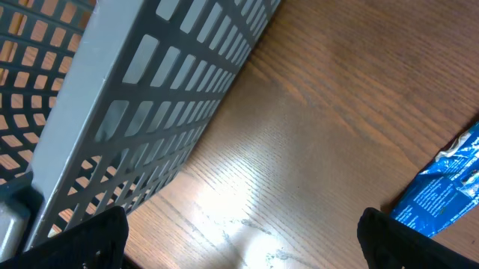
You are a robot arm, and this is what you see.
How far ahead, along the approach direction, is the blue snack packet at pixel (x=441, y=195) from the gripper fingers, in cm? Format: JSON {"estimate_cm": 14.6}
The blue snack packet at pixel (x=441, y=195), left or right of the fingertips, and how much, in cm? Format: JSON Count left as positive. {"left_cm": -23.0}
